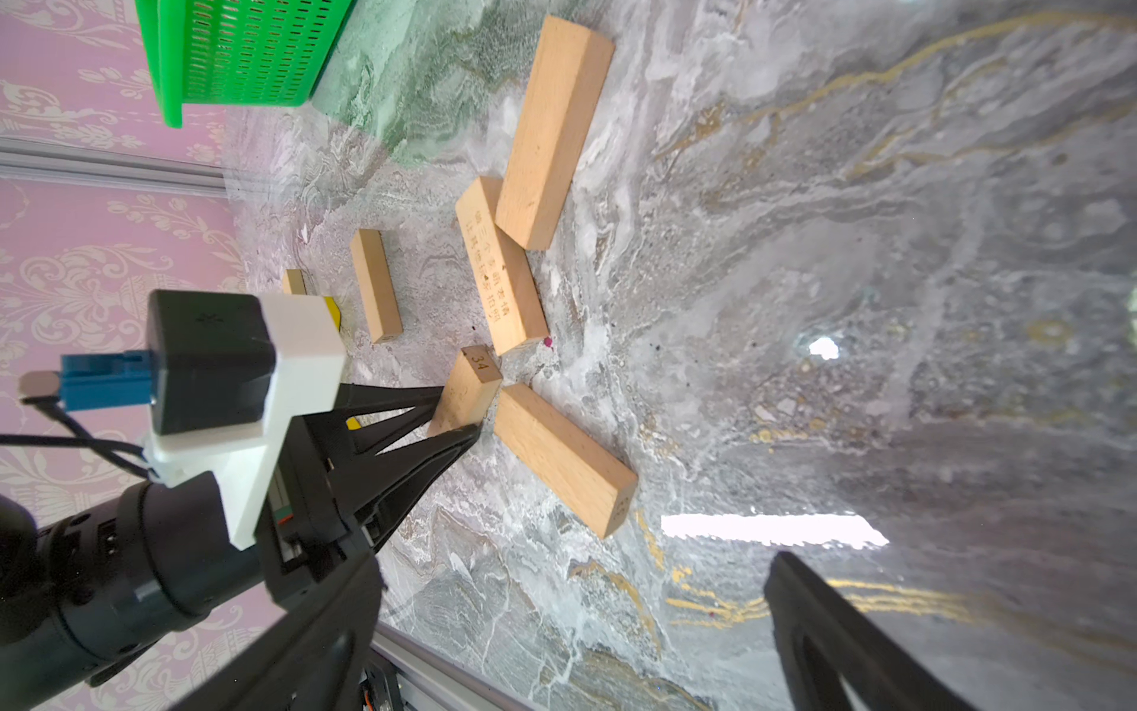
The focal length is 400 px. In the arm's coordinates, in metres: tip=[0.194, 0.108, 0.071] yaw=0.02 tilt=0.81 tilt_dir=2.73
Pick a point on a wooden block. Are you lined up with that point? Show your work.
Wooden block: pixel (582, 472)
Spot straight below the gripper: (697, 480)
Error right in the picture ≈ -0.042 m
Error up in the picture ≈ -0.007 m (measured parallel to the ground, though from here the point appears above the landing spot)
Picture right, in the arm's axes = (cos(yaw), sin(yaw)) = (cos(0.02), sin(0.02)) = (1.000, 0.020)
Picture up, in the arm's axes = (-sin(yaw), cos(yaw)) = (-0.020, 1.000)
Move = error right × picture right + error up × picture up = -0.042 × (1.000, 0.020) + (-0.007) × (-0.020, 1.000) = (-0.042, -0.008) m
New position = tip + move = (0.194, 0.108) + (-0.042, -0.008) = (0.152, 0.100) m
Distance to move = √((-0.042)² + (-0.008)²) = 0.043 m
Lined up (within 0.02 m)? 0.043 ≥ 0.02, so no
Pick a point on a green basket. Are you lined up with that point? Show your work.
Green basket: pixel (238, 53)
Spot straight below the gripper: (697, 480)
Error right in the picture ≈ -0.309 m
Error up in the picture ≈ 0.205 m
Picture right, in the arm's axes = (cos(yaw), sin(yaw)) = (cos(0.02), sin(0.02)) = (1.000, 0.020)
Picture up, in the arm's axes = (-sin(yaw), cos(yaw)) = (-0.020, 1.000)
Move = error right × picture right + error up × picture up = -0.309 × (1.000, 0.020) + 0.205 × (-0.020, 1.000) = (-0.313, 0.199) m
New position = tip + move = (0.194, 0.108) + (-0.313, 0.199) = (-0.119, 0.307) m
Distance to move = √((-0.313)² + 0.199²) = 0.371 m
Lined up (within 0.02 m)? 0.371 ≥ 0.02, so no
